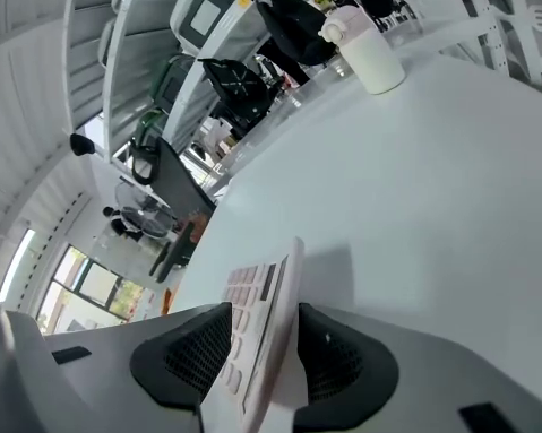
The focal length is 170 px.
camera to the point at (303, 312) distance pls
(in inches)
4 inches.
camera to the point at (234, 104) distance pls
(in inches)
20 inches.
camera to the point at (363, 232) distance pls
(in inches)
5 inches.
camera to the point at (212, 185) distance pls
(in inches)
37 inches.
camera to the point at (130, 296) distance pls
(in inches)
117 inches.
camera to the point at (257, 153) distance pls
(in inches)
28 inches.
